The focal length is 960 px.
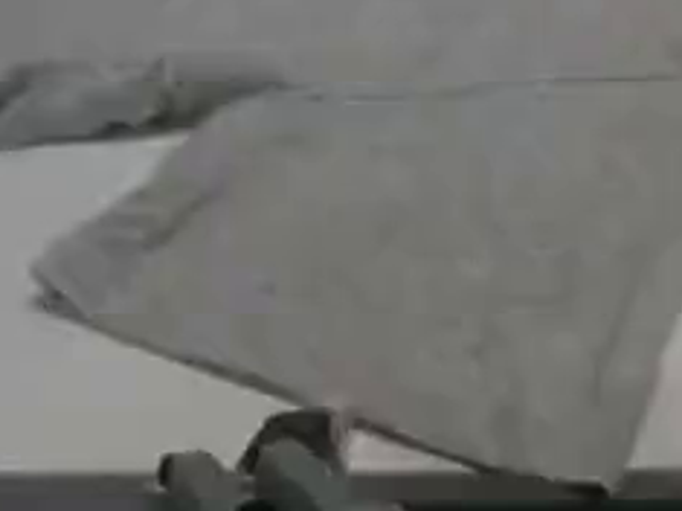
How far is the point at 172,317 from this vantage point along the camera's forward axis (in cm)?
28.1

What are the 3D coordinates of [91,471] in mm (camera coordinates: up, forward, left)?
(-52, 252, 59)

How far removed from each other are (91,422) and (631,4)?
250 mm

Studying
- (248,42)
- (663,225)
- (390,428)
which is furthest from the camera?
(248,42)

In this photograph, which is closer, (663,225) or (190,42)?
(663,225)

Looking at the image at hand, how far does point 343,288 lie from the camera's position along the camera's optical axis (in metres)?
0.275

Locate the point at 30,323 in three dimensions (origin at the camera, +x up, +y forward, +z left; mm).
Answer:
(-19, 297, 87)

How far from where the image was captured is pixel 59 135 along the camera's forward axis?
369 mm

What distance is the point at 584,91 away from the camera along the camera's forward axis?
1.069ft

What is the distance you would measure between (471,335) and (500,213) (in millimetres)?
48

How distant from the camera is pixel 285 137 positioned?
334 millimetres

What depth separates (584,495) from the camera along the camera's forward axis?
0.712ft

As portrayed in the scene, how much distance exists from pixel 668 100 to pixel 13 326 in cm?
21.6

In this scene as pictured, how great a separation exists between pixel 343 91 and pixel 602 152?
0.102 metres

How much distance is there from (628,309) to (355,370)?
0.074 meters

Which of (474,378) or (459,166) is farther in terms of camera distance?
(459,166)

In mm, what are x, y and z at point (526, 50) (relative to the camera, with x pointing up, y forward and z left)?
(77, 354, -70)

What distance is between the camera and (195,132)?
0.351 metres

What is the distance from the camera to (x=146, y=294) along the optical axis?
0.952 feet

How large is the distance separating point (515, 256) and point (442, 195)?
0.036 metres

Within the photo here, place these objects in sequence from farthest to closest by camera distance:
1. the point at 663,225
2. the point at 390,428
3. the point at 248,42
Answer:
the point at 248,42, the point at 663,225, the point at 390,428

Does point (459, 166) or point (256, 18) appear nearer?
point (459, 166)

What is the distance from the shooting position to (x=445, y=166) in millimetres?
307
